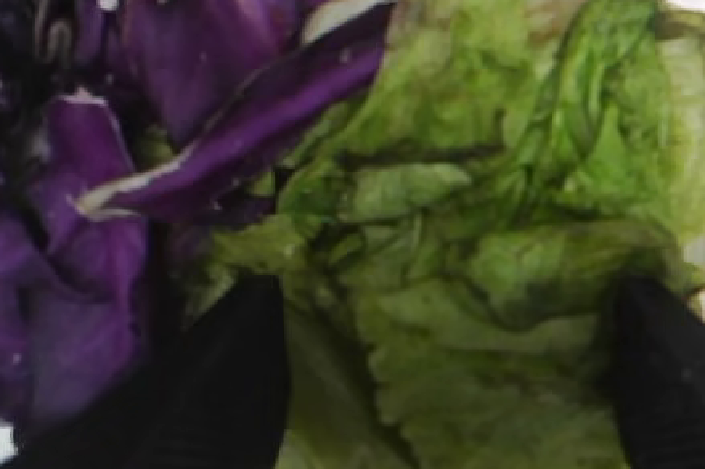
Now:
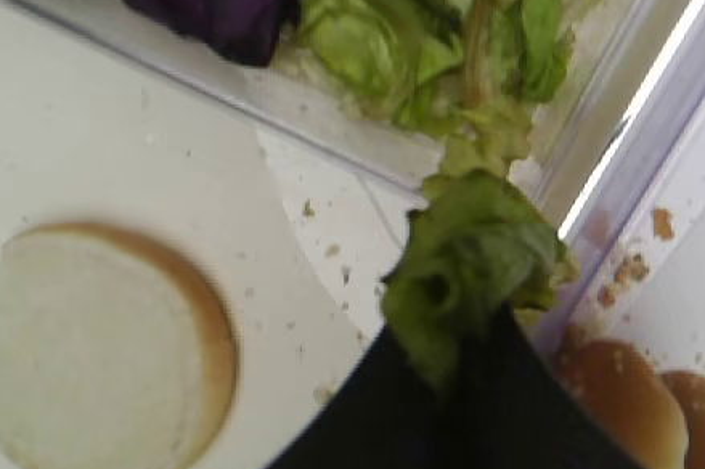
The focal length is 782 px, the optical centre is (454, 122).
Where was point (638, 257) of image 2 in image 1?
out of view
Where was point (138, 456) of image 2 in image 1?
out of view
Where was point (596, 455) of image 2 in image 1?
on the gripper
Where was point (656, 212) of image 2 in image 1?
out of view
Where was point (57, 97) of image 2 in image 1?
out of view
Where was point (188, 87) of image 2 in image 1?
hidden
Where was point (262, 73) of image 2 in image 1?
hidden
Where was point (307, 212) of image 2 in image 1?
out of view
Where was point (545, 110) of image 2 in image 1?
out of view
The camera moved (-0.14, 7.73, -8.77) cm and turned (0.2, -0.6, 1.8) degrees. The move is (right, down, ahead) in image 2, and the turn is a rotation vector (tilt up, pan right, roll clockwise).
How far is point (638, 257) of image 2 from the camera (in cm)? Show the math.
In image 1: out of view, so can't triangulate
Depth by eye: about 25.5 cm
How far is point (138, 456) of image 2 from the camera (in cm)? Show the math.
In image 1: out of view, so can't triangulate
Depth by eye: about 26.0 cm
